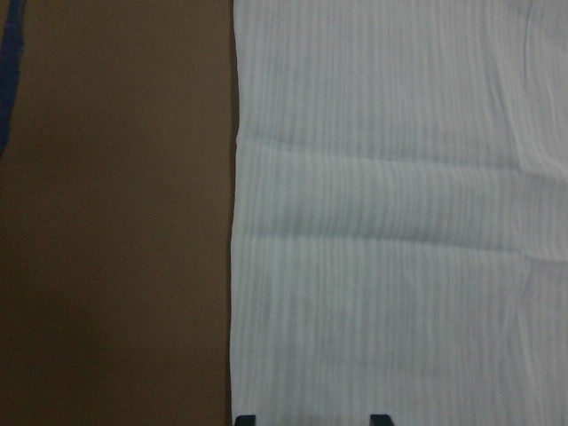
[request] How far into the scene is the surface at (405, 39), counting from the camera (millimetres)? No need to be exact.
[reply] 218
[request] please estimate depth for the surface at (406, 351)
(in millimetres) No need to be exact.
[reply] 180
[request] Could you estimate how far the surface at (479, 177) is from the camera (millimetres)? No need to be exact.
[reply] 205
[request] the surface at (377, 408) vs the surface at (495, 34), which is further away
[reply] surface at (495, 34)
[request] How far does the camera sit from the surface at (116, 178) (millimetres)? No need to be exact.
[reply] 178
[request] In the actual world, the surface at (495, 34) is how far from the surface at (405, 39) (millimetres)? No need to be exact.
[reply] 55
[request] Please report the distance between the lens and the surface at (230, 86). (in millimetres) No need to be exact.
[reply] 197
